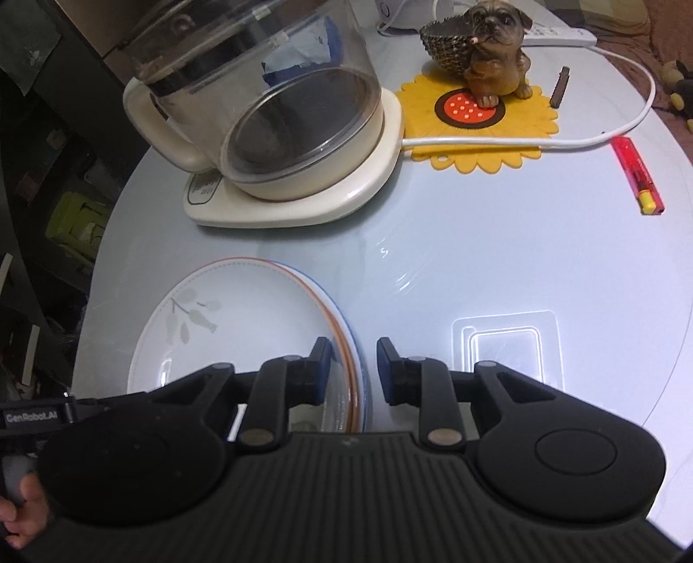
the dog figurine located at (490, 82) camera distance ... 24cm
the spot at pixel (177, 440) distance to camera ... 5cm
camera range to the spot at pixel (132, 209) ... 43cm
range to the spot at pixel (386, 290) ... 22cm
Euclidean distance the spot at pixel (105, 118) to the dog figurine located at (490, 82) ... 151cm
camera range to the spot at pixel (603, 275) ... 17cm
